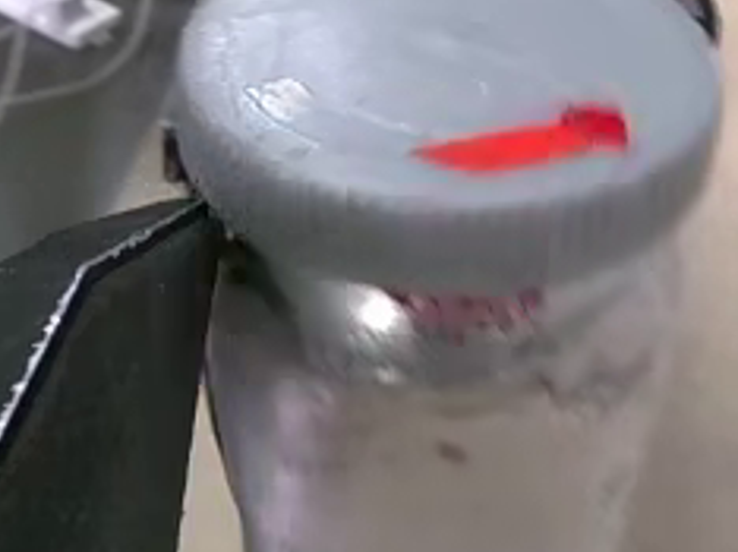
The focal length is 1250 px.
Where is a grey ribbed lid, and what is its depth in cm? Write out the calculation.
Position in the image: (348, 52)
Edge pixels: (180, 84), (714, 132)
Size in pixels = sqrt((714 - 180)**2 + (132 - 84)**2) = 536 px
True size ~ 4.3 cm
Depth = focal length * true size / size in pixels = 1250 * 4.3 / 536 = 10.0 cm
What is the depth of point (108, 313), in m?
0.074
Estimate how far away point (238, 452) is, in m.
0.111
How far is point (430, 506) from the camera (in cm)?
10.5
